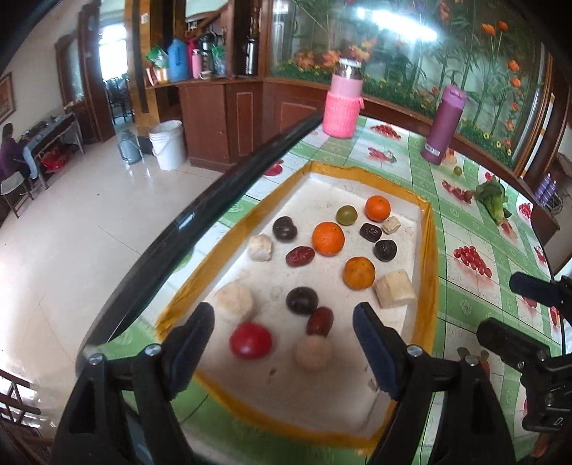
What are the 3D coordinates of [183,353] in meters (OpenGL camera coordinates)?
(-0.037, -0.040, -0.069)

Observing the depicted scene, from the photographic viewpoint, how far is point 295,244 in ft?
0.778

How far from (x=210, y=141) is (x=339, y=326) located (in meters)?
1.567

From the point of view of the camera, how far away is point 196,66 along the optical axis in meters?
1.018

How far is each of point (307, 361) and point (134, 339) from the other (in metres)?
0.151

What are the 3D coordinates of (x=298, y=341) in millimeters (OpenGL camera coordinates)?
(13, -79, -171)

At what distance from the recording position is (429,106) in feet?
2.787

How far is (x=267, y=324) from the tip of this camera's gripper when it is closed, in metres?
0.060

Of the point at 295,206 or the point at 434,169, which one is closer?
the point at 295,206

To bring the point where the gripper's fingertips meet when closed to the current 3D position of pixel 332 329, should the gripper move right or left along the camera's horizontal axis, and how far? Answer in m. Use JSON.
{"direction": "right", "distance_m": 0.044}

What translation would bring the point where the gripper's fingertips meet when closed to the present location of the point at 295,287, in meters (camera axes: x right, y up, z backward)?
(0.012, -0.004, -0.074)

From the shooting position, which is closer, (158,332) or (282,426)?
(282,426)

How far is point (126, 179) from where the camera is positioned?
1538 millimetres

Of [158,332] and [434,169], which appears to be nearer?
[158,332]

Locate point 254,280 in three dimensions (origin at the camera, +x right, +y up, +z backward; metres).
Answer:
(-0.027, -0.033, -0.205)

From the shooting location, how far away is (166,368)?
60 millimetres

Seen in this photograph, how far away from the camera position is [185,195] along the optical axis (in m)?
1.394

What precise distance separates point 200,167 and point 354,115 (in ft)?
5.007

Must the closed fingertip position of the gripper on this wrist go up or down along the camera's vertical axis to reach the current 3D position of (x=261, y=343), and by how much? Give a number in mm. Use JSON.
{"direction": "down", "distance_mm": 35}

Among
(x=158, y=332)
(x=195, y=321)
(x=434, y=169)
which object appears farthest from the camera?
(x=434, y=169)

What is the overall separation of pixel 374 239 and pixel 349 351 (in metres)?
0.135

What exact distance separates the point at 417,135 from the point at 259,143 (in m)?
1.185

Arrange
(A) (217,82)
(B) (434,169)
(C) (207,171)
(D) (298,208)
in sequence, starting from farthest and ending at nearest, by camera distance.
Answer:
(C) (207,171) > (A) (217,82) > (B) (434,169) > (D) (298,208)

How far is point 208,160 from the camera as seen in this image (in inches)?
60.29

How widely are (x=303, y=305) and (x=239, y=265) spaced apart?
3.01 inches

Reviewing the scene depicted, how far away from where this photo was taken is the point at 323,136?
43.5 cm

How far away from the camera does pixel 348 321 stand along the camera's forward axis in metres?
0.184
